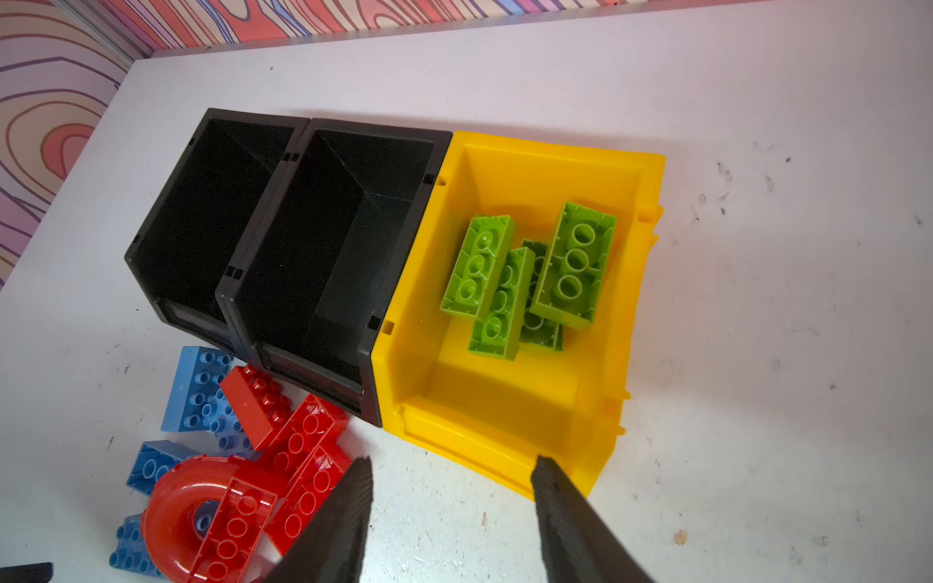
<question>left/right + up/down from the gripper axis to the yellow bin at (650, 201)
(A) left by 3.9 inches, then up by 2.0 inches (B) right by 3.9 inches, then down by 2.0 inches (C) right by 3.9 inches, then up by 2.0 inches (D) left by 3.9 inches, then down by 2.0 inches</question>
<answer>C</answer>
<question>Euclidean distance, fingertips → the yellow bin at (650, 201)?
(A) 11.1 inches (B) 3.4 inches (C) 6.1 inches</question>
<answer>C</answer>
